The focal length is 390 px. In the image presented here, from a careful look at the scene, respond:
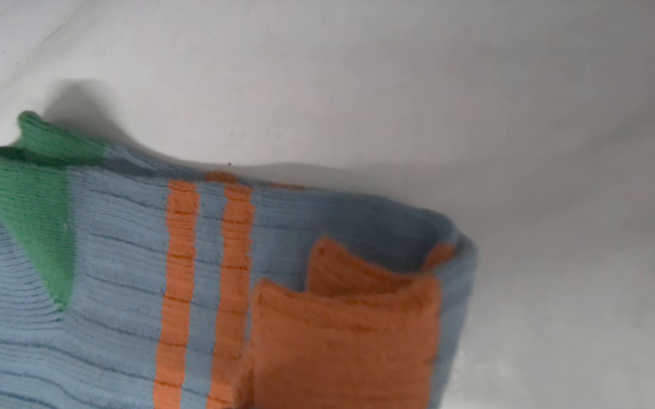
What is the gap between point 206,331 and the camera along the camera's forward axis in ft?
0.39

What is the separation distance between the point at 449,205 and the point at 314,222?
0.116ft

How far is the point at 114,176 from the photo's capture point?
0.11m

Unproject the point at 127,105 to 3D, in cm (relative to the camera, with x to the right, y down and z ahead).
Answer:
(-6.2, -2.9, 11.2)

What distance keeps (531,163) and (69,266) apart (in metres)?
0.13

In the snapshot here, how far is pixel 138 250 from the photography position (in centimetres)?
11.2

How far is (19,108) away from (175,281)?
0.08 metres

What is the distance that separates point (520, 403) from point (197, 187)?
0.347 ft

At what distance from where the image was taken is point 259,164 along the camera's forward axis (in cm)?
11.4

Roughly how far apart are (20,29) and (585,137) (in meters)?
0.16

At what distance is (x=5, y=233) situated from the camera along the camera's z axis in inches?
4.43

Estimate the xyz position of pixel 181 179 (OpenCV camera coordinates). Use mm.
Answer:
(-44, -7, 112)

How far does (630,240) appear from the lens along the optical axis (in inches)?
4.49

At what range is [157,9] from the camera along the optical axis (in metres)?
0.11

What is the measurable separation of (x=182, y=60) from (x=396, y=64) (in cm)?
5.9

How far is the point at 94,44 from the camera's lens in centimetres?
10.9

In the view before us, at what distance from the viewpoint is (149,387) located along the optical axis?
0.392ft

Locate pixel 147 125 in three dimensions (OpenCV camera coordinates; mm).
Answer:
(-56, -23, 113)
